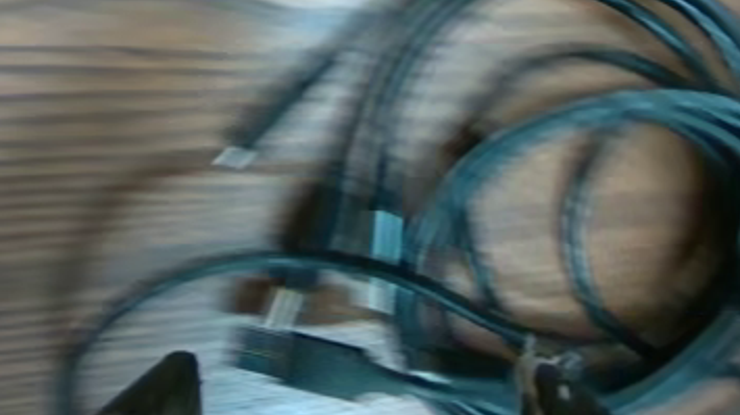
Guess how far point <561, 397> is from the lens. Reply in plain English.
Close to 8.2 centimetres.
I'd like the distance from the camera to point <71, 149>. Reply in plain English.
17.6 centimetres.
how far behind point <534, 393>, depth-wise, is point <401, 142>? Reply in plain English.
By about 10.1 centimetres.
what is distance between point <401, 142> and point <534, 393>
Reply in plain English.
11.0 centimetres or so.
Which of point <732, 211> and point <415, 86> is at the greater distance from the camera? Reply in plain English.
It would be point <732, 211>.
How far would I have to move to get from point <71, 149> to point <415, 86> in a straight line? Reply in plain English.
About 9.3 centimetres.
